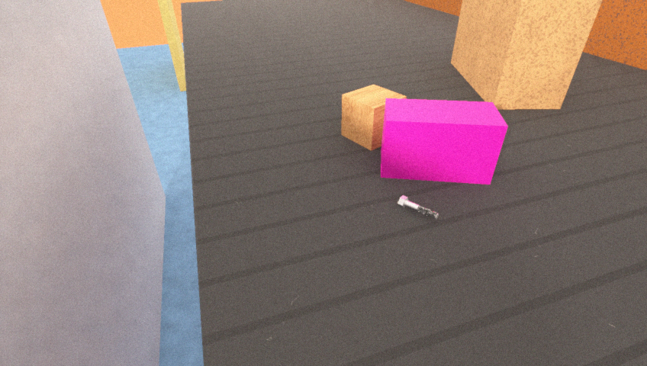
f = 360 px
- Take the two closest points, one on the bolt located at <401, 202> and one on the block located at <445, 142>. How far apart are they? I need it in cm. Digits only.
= 3.8
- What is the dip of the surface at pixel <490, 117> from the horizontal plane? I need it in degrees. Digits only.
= 0
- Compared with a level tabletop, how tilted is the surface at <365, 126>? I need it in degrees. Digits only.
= 90
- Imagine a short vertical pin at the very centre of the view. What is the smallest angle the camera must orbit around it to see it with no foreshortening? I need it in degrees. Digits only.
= 35
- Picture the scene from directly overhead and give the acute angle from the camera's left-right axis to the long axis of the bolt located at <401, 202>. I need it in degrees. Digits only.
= 40
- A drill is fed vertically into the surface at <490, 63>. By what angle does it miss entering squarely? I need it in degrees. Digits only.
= 90
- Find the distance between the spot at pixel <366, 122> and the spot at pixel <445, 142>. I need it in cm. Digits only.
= 9.8
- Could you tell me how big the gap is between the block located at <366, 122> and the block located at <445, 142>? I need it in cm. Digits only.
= 0.7
